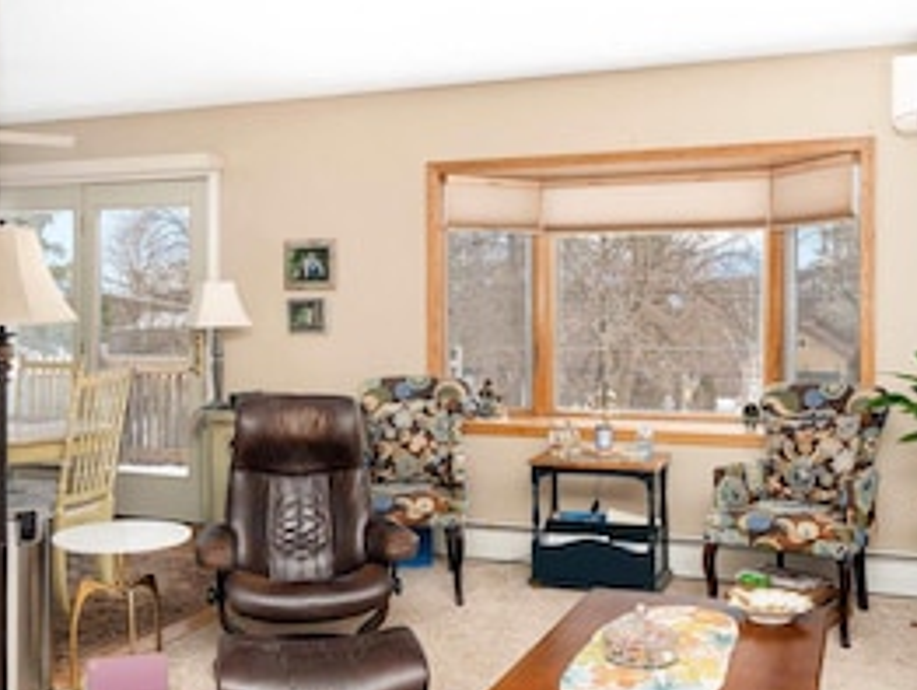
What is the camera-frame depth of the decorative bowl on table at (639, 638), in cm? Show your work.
Edge pixels: (599, 638), (677, 638)
Actual span across the line of sight ≈ 19.7 cm
Span in the image = 677 - 599 = 78 px
Focal length ≈ 1090 px
Distance = focal length * actual span / span in the image = 1090 * 19.7 / 78 = 275.3 cm
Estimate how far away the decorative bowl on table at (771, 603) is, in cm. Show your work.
Edge pixels: (728, 603), (814, 606)
Actual span across the line of sight ≈ 24.3 cm
Span in the image = sqrt((814 - 728)^2 + (606 - 603)^2) = 86 px
Distance = focal length * actual span / span in the image = 1090 * 24.3 / 86 = 308.0 cm
